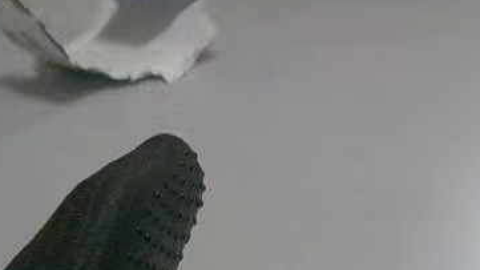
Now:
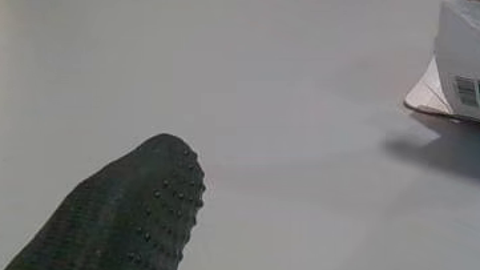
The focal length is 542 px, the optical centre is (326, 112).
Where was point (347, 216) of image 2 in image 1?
out of view
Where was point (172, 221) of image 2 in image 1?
on the gripper
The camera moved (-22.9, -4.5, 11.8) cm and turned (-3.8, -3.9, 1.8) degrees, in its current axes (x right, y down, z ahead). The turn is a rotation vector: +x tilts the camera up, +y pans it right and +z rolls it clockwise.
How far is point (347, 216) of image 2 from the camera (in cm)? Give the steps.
Match in image 1: out of view, so can't triangulate
Depth by eye: about 20.4 cm
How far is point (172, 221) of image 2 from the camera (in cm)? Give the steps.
Match in image 1: it moves with the camera, so can't triangulate
Depth by eye: about 8.8 cm
